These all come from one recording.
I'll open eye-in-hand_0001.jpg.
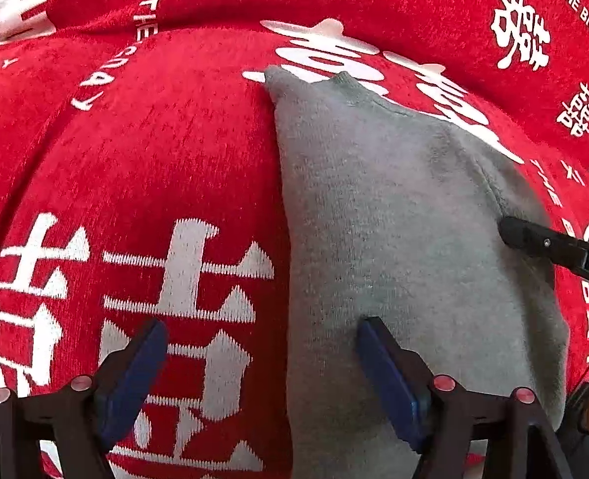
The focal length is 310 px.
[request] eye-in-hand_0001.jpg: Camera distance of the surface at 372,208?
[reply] It's about 0.149m away.
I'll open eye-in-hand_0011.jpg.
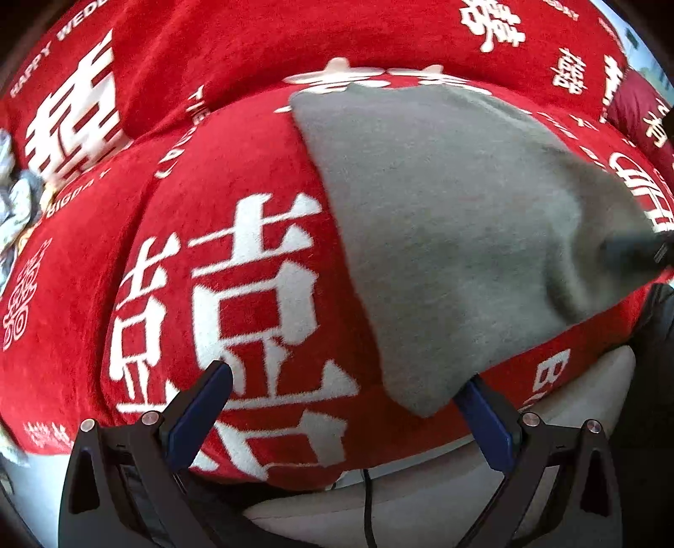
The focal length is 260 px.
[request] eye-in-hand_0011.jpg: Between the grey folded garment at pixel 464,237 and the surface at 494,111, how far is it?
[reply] Approximately 0.181m.
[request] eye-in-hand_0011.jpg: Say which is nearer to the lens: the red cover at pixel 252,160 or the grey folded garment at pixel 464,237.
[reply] The grey folded garment is nearer.
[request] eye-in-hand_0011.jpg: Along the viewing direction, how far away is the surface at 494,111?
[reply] It's 0.165m away.
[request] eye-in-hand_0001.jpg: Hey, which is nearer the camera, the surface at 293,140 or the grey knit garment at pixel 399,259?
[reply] The grey knit garment at pixel 399,259 is nearer.
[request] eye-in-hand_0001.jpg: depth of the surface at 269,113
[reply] Looks like 0.232m.
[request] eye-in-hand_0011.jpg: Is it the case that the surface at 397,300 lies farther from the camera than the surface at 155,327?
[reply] No.
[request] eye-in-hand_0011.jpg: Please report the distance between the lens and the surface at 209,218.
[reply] Approximately 0.172m.
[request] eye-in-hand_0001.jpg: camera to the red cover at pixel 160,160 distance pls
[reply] Looks like 0.187m.
